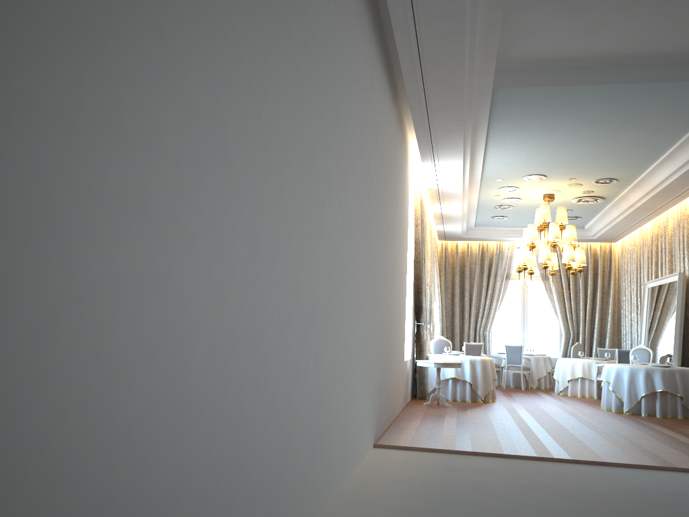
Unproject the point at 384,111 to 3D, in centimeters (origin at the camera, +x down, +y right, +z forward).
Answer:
(-169, 46, 684)

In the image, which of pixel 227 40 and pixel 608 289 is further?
pixel 608 289

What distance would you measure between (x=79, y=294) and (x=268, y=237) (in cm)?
143

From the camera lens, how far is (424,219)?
12.1 metres

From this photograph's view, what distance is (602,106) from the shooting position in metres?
7.94

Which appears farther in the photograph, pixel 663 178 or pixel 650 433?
pixel 663 178

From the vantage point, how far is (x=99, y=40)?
1.48 metres

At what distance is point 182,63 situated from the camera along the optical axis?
1918 mm

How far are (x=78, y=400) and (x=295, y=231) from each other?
1.94 meters

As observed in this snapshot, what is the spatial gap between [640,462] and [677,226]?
779 centimetres

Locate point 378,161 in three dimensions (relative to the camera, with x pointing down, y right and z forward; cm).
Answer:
(-105, 37, 642)

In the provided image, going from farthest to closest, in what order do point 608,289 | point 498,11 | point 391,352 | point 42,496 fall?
point 608,289 > point 391,352 > point 498,11 > point 42,496

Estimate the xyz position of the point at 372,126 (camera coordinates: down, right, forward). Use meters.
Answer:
(-1.31, 0.28, 5.95)

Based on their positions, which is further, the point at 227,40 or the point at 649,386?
the point at 649,386

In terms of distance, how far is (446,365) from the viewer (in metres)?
10.2

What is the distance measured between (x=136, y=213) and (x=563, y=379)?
13.6 m

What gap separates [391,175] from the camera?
7595mm

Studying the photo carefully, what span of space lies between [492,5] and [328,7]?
233cm

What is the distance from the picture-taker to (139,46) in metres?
1.67

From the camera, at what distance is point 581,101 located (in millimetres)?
7813

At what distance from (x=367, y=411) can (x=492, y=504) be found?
1.79 meters

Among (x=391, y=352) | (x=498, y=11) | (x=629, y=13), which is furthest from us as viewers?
(x=391, y=352)

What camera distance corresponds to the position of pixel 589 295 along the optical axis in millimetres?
16751
